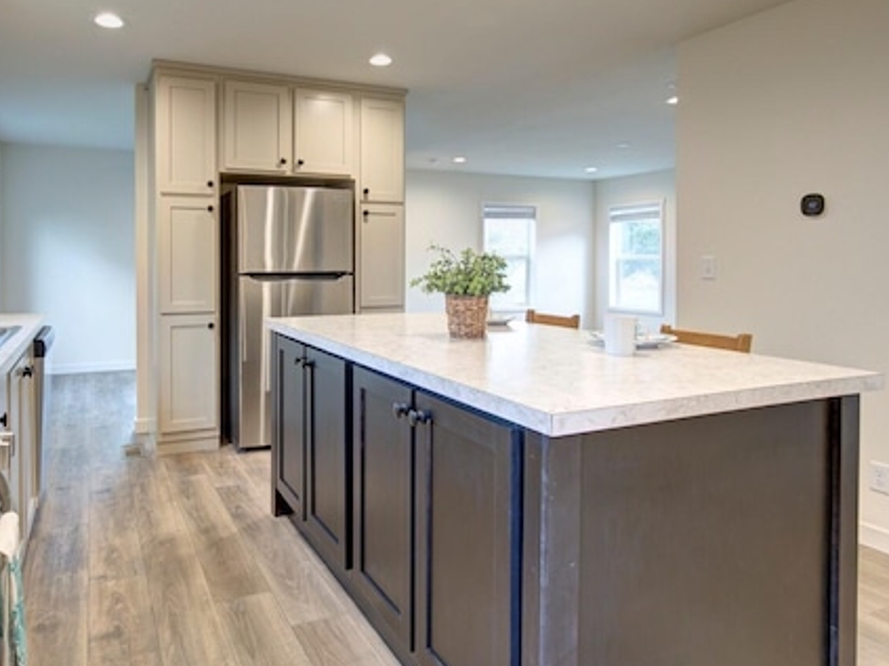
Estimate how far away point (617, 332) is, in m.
1.875
